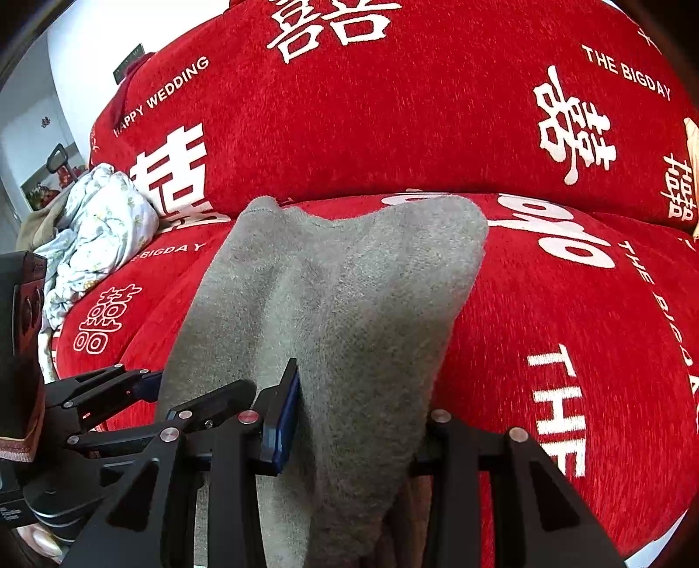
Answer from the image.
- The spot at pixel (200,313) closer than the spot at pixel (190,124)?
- yes
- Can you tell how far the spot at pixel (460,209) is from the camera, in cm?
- 12.6 centimetres from the camera.
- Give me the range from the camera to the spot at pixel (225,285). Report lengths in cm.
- Looks like 15.8 centimetres.
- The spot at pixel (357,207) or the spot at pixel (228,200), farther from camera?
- My answer is the spot at pixel (228,200).
